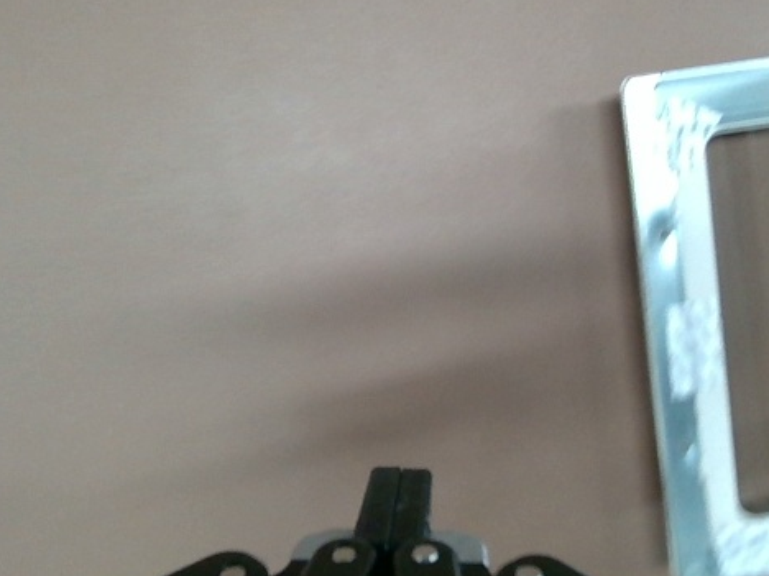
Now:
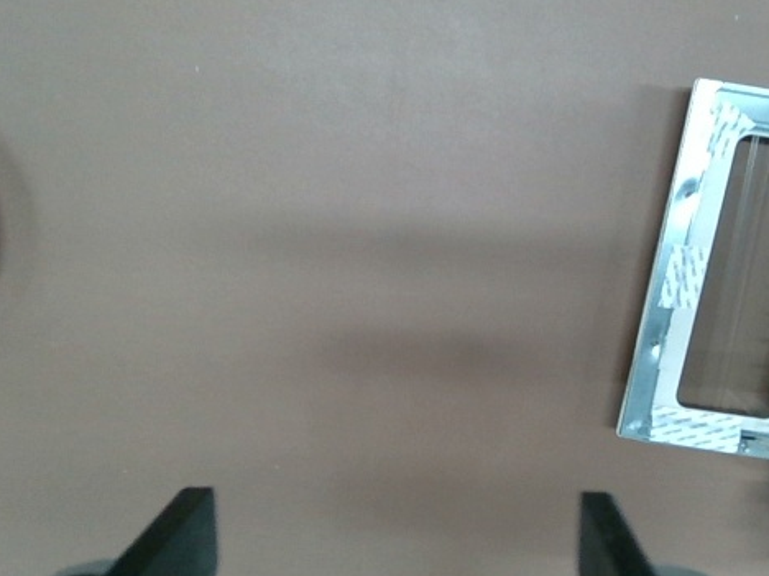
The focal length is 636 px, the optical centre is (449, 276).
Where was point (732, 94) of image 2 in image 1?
[676, 86]
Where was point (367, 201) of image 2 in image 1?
[236, 372]
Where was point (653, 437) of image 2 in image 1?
[727, 574]
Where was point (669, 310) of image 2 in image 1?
[691, 396]
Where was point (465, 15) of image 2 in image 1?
[291, 90]
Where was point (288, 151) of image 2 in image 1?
[108, 340]
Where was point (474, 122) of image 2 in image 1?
[347, 225]
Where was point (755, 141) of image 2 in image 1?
[724, 137]
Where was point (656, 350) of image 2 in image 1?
[690, 454]
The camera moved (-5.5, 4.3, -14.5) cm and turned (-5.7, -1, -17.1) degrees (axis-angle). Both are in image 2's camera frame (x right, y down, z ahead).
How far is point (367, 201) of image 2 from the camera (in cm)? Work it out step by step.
Match in image 1: (236, 372)
Lens distortion: small
Without the rotation = (236, 372) rotated by (5.7, 1, 17.1) degrees = (240, 244)
Shift in x = 240 - 367 = -127 px
Pixels from centre = 240 - 449 = -209 px
Depth = (focal length * move right - pixels from centre * move ahead) / shift = (636 * (-5.5) - (-209) * (-14.5)) / (-127) = (-3498 - 3030.5) / (-127) = -6528.5 / (-127) = 51.4 cm
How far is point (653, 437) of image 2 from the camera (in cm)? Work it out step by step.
Match in image 1: (727, 574)
Lens distortion: small
Without the rotation = (727, 574) rotated by (5.7, 1, 17.1) degrees = (640, 569)
Shift in y = 569 - 437 = 132 px
Pixels from centre = 569 - 276 = 293 px
Depth = (focal length * move down - pixels from centre * move ahead) / shift = (636 * 4.3 - 293 * (-14.5)) / 132 = (2734.8 - (-4248.5)) / 132 = 6983.3 / 132 = 52.9 cm
